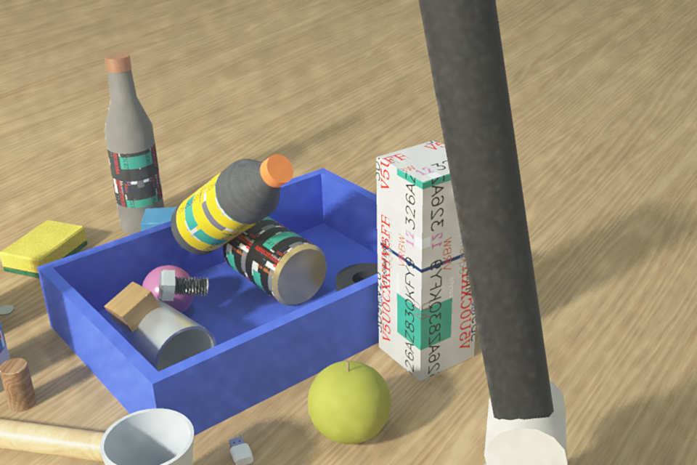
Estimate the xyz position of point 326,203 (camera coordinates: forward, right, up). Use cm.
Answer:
(112.8, -2.9, 3.8)

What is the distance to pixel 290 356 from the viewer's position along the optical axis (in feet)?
2.751

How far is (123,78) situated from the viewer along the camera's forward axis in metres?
1.058

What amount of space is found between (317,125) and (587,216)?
0.510 metres

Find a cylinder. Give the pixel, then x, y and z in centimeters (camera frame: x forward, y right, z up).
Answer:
[18, 384], at (81.9, -30.9, -14.3)

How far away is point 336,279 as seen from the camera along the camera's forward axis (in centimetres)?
98.8

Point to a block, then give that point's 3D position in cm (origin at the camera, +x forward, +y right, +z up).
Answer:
(131, 306), at (84.7, -21.0, -7.1)

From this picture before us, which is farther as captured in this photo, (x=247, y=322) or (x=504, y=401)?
(x=247, y=322)

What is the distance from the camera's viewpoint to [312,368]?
34.06 inches

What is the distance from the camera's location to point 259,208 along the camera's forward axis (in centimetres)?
88.2

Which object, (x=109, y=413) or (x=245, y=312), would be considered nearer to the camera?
(x=109, y=413)

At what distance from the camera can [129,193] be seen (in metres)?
1.113

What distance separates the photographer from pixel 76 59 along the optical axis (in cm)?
184.3

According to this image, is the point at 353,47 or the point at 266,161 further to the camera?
the point at 353,47

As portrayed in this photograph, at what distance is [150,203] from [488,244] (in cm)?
66.4

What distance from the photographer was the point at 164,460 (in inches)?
28.61

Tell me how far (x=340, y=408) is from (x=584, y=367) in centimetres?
27.3

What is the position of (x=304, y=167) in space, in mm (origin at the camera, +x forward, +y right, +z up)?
(1317, -66, 98)
